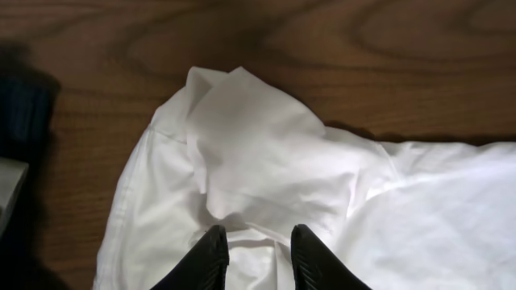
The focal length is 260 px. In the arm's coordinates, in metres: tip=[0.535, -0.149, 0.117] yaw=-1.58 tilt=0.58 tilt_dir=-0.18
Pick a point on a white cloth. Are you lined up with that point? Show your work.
White cloth: at (240, 164)
Going straight down, the gripper lands at: (241, 203)
Error right in the image ≈ 0.000 m
Error up in the image ≈ 0.031 m
Image right, in the arm's axes = (cos(yaw), sin(yaw)) = (cos(-1.58), sin(-1.58)) = (-0.009, -1.000)
Image up, in the arm's axes = (-sin(yaw), cos(yaw)) = (1.000, -0.009)
Move = error right * image right + error up * image up = 0.000 * (-0.009, -1.000) + 0.031 * (1.000, -0.009) = (0.031, 0.000) m
Goal = tip + move = (0.535, -0.149) + (0.031, 0.000) = (0.566, -0.149) m
Length of the move = sqrt(0.031^2 + 0.000^2) = 0.031 m
Lined up (within 0.02 m)? 0.031 >= 0.02, so no
